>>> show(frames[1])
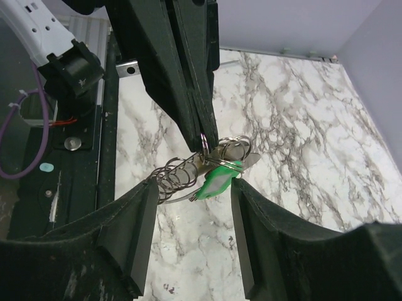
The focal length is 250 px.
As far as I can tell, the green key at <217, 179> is 15 cm from the camera.
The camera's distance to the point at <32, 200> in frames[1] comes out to 41 cm.
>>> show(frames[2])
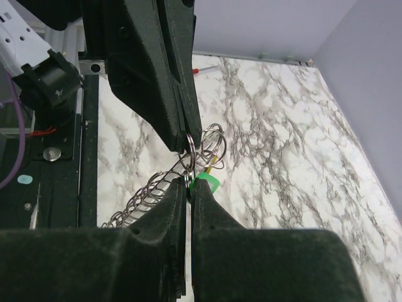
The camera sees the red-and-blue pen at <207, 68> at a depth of 69 cm.
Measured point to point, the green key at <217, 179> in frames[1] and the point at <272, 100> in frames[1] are 56 cm apart.
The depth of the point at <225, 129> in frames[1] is 57 cm.
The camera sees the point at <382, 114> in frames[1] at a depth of 70 cm.
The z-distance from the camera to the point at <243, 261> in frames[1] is 11 cm.
